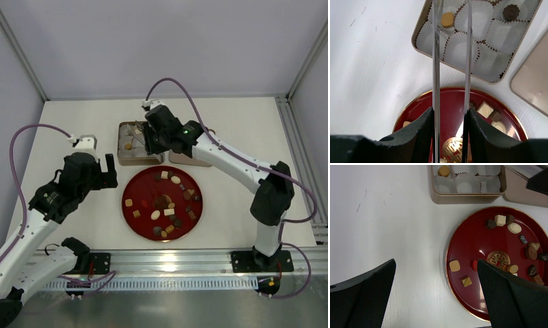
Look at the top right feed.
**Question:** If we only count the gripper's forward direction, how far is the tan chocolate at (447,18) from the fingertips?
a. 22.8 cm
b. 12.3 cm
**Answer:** a

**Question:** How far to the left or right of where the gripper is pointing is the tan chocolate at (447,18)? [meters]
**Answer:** Left: 0.011 m.

